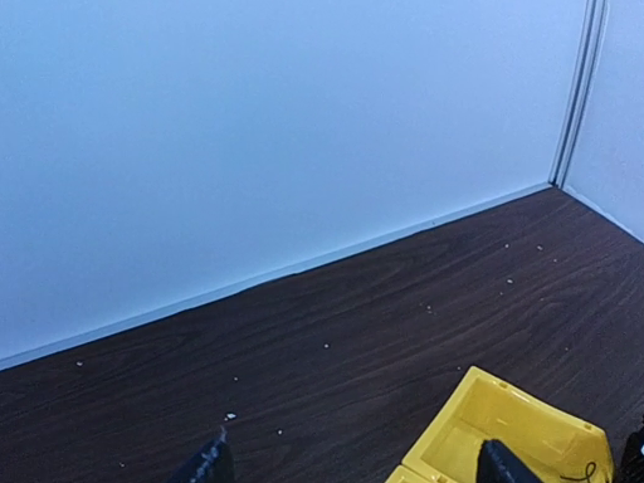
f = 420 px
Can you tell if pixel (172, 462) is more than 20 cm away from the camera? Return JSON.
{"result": true}

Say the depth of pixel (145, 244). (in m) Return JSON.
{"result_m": 0.494}

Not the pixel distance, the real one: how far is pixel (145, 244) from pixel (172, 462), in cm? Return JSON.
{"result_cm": 25.9}

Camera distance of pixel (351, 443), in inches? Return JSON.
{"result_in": 15.0}

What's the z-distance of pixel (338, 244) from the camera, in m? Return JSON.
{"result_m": 0.644}

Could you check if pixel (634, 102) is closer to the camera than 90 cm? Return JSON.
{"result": true}

